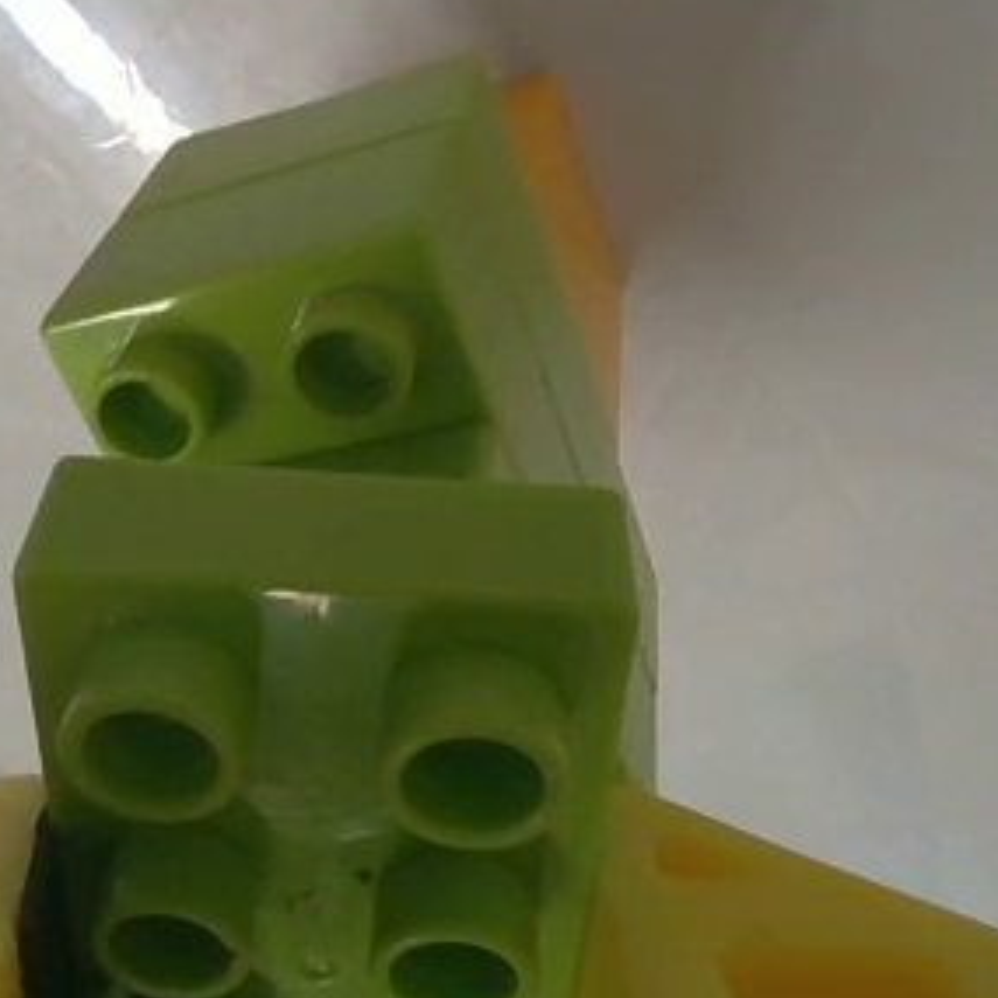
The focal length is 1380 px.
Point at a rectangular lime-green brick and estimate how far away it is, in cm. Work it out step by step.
Pixel: (330, 695)
Endpoints: (58, 821), (596, 849)
Size in pixels = √((596 - 58)² + (849 - 821)²) = 539 px
Physical size ≈ 3.1 cm
Distance = focal length × physical size / size in pixels = 1380 × 3.1 / 539 = 7.9 cm
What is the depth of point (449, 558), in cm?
7.1
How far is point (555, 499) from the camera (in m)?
0.07
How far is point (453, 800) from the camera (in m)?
0.07
